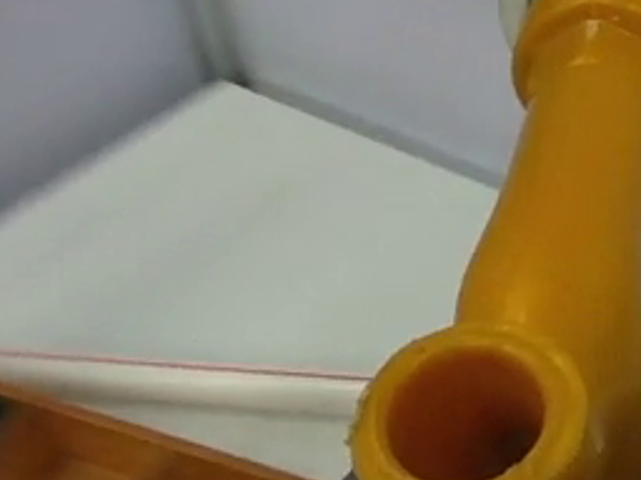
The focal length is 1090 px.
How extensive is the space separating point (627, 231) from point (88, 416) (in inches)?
20.07

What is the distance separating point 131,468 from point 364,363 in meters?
0.141

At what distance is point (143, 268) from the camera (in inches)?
29.50

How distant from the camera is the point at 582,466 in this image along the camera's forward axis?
90 millimetres

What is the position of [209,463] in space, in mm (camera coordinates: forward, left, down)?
(556, 52, 111)

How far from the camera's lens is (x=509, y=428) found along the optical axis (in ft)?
0.321

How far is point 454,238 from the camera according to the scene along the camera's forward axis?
719 mm

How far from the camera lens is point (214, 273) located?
0.734 metres

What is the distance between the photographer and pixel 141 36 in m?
0.883

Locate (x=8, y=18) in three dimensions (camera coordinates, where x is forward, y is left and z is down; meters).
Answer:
(0.805, 0.199, -0.146)

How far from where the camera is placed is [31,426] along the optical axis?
600mm

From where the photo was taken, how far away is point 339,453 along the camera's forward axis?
590 mm

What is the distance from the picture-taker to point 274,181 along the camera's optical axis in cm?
80.1

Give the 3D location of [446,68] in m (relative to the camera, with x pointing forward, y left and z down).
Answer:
(0.759, -0.089, -0.118)
